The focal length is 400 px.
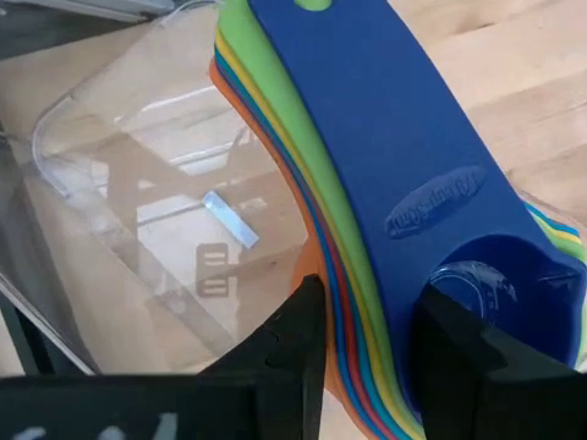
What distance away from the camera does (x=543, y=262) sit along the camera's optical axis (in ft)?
0.321

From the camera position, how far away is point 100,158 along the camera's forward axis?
231 mm

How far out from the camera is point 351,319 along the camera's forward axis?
3.65 inches

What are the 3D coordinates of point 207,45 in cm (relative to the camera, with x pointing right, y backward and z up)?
(-4.9, -23.4, 10.0)

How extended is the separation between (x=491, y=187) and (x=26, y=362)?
0.247 metres

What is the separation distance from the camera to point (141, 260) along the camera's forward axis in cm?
23.2

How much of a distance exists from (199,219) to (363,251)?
16.0 cm

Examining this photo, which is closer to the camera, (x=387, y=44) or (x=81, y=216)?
(x=387, y=44)

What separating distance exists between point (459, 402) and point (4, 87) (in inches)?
10.53

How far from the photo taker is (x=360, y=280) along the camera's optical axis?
9.0 centimetres

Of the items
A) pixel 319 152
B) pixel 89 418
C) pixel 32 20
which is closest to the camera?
pixel 89 418

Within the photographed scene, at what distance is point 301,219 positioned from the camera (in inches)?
9.30

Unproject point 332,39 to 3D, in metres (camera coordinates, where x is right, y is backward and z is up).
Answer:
(0.009, -0.093, 0.042)

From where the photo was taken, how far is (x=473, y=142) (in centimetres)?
9.4

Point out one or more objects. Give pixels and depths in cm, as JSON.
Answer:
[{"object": "handles", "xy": [345, 84], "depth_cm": 9.2}, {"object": "bowls", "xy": [388, 311], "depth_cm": 8.7}]

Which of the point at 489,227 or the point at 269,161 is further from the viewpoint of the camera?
the point at 269,161

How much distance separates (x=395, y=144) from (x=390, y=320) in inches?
1.59

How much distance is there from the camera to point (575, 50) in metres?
0.246
